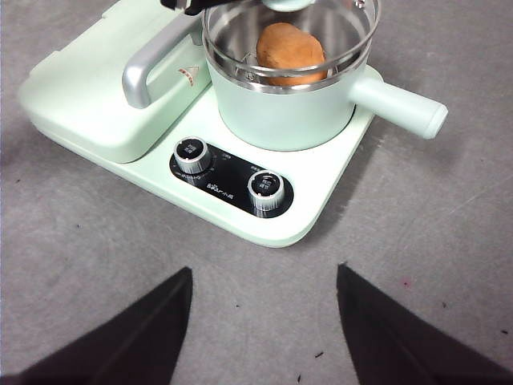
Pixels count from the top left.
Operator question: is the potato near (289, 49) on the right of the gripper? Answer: Yes.
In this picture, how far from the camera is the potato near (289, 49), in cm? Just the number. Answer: 33
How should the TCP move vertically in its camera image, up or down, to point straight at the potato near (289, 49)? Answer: up
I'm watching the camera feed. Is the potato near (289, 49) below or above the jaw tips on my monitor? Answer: Above.
